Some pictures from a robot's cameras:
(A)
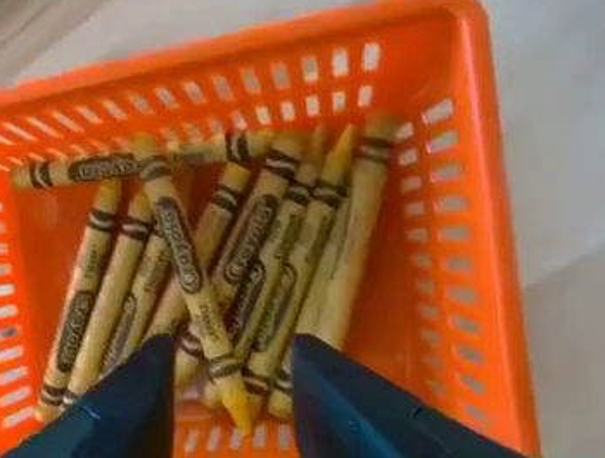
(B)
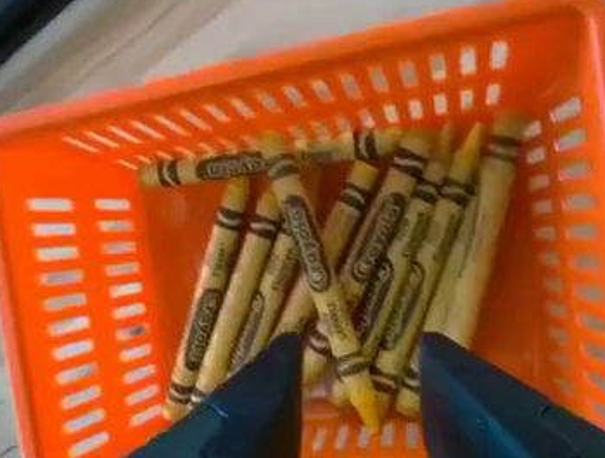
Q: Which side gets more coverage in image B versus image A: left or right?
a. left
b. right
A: a
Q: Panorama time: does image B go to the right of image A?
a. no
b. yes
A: a
